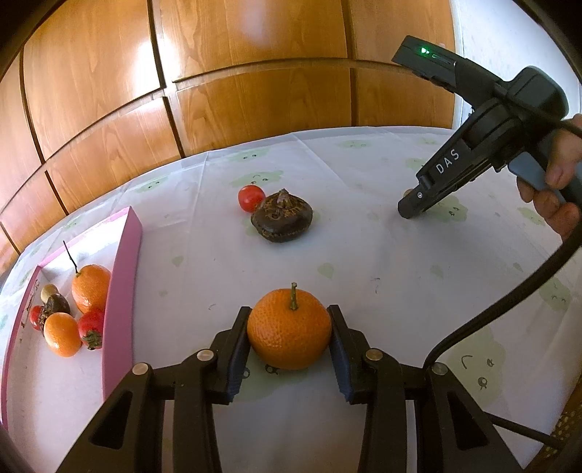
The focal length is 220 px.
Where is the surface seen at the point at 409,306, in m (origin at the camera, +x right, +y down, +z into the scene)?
(0.073, 0.032, 0.120)

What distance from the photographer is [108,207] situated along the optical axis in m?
0.285

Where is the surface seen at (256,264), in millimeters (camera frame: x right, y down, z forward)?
(-23, 8, 160)

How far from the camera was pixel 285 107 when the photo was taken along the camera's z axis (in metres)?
0.386

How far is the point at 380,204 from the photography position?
7.91 inches

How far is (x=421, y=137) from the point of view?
1.250 ft

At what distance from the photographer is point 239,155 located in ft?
1.103

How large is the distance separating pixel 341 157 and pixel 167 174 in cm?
28.8

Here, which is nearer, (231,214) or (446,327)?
(446,327)

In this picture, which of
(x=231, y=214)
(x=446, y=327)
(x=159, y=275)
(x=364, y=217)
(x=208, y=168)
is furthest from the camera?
(x=208, y=168)

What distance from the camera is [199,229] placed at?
0.198 m

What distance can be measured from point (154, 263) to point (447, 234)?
25.9 cm

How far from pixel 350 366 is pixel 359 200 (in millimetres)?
173

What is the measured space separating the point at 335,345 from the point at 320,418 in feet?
0.127

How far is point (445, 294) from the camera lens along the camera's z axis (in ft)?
0.396

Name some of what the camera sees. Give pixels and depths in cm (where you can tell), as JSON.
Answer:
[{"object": "stemmed orange mandarin", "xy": [289, 329], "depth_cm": 8.7}, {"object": "dark brown wrinkled fruit", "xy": [282, 220], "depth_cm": 16.4}, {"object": "red tomato", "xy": [251, 198], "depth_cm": 19.9}, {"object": "pink tray", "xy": [126, 277], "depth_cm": 13.8}, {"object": "black cable", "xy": [509, 302]}]

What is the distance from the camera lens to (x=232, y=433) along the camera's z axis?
7.8cm

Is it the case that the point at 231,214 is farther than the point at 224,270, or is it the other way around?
the point at 231,214
